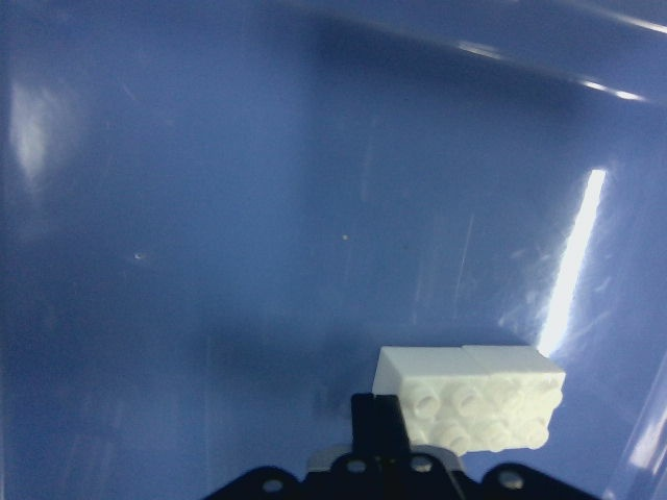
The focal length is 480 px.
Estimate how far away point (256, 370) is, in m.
0.158
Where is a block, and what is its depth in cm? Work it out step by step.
Pixel: (471, 398)
Edges: (468, 346), (468, 450)
Span in the image = 450 - 346 = 104 px
Physical span ~ 3.5 cm
Depth = focal length * physical span / span in the image = 480 * 3.5 / 104 = 16.2 cm
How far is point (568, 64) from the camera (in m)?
0.150
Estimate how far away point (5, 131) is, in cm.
11.7
